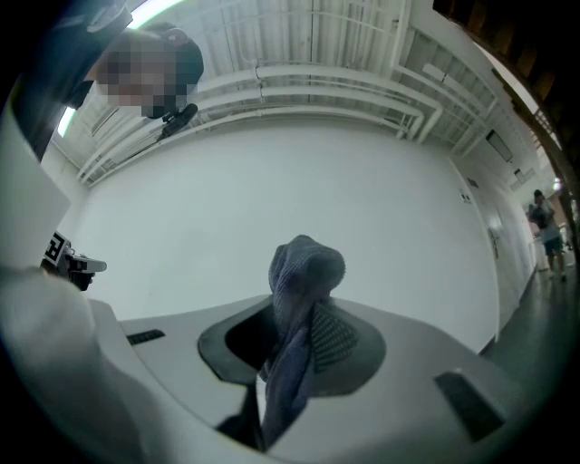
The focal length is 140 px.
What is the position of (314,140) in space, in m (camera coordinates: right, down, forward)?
(0.171, -0.685, 0.965)

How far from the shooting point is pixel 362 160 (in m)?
0.875

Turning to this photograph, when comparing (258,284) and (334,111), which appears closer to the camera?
(258,284)

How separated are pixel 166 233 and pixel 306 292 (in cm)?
100.8

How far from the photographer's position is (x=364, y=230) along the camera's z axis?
664mm

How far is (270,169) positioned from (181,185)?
0.691 meters

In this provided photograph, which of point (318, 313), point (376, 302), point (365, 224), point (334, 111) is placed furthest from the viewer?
point (334, 111)

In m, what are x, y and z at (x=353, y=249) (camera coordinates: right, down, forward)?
(0.295, 0.106, 0.627)

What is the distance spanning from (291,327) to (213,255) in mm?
679

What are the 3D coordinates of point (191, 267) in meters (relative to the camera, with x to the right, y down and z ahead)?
(-0.530, 0.209, 0.603)

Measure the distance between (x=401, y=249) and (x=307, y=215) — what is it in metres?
0.548

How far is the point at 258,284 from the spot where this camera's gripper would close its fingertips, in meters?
0.530

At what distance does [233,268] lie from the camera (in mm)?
603

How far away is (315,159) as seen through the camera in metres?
0.875

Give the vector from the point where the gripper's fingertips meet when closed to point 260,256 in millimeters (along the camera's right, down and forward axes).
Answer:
(-146, 80, 519)

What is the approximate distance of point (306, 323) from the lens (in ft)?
0.295

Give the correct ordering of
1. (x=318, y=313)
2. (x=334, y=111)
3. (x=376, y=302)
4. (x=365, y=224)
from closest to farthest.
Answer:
1. (x=318, y=313)
2. (x=376, y=302)
3. (x=365, y=224)
4. (x=334, y=111)

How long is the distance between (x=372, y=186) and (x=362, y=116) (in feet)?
2.491

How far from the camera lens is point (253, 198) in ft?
2.474

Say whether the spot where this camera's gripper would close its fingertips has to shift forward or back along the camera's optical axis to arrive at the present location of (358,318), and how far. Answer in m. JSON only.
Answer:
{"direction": "back", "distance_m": 0.042}

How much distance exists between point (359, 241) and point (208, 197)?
91.1 centimetres

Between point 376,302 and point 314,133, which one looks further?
point 314,133

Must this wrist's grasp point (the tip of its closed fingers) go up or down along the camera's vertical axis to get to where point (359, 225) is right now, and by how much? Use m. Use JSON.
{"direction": "up", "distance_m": 0.067}

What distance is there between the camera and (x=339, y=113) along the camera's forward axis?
37.99 inches

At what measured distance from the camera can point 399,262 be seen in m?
0.591

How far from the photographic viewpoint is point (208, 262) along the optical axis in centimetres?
61.5
